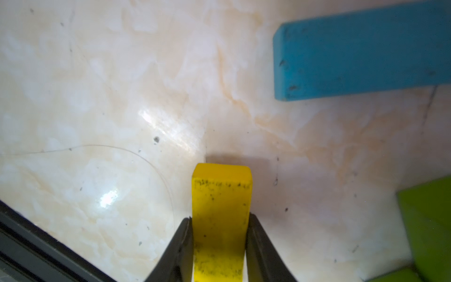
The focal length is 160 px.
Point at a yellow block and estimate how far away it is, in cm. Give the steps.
Location: (221, 184)
Edge pixels: (192, 222), (248, 222)
Apparent size = 248 - 192 = 56 px
Actual size ≈ 2.9 cm
Depth = focal length · actual size / apparent size = 160 · 2.9 / 56 = 8.3 cm
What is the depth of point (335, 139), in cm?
8.6
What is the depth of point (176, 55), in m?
0.084
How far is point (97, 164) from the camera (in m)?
0.104
